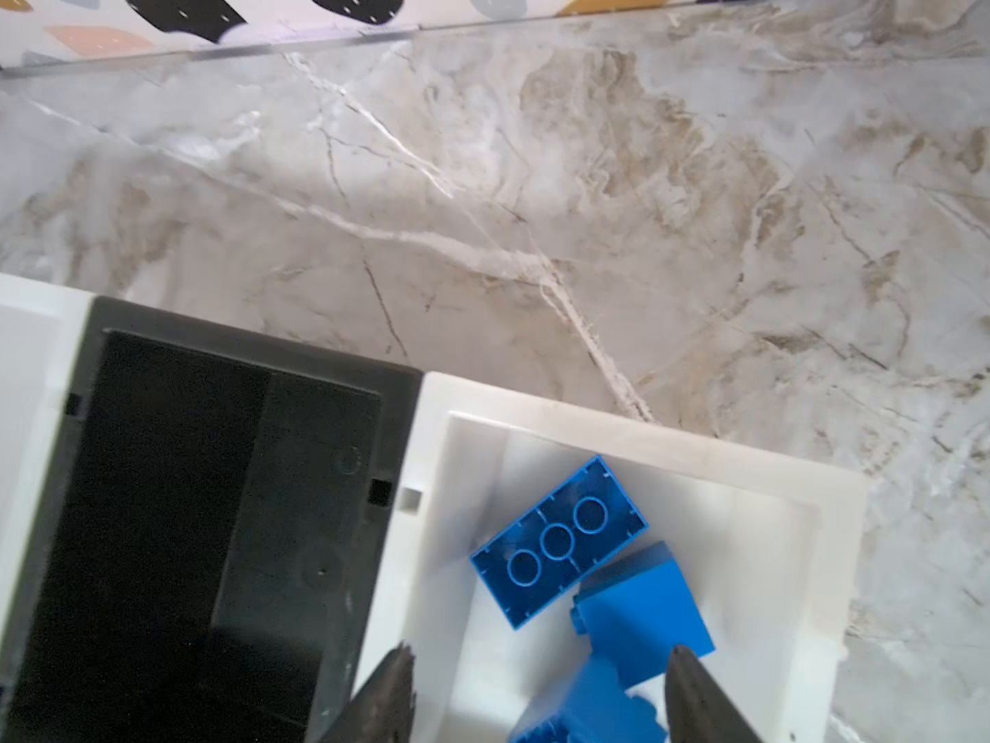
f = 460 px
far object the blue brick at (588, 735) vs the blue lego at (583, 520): the blue lego
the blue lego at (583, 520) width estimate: 3.0 centimetres
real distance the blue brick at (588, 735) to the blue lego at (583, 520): 6.4 centimetres
